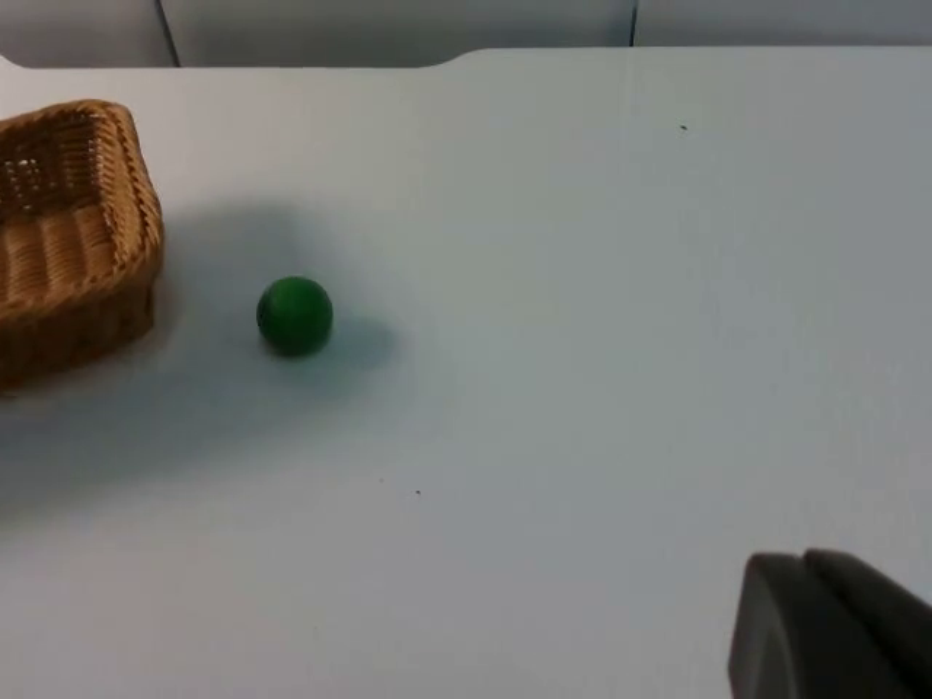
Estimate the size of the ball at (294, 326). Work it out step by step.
Actual size ≈ 4.7 cm
Opposite edges: (294, 277), (294, 357)
Size in pixels = 357 − 277 = 80 px
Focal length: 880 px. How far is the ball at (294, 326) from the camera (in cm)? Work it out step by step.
Distance = focal length × actual size / size in pixels = 880 × 4.7 / 80 = 51.7 cm
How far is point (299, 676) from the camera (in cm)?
40.0
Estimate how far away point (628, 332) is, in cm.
53.4
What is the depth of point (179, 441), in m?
0.490
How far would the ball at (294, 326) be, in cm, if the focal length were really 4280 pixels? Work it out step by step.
Distance = focal length × actual size / size in pixels = 4280 × 4.7 / 80 = 251.4 cm
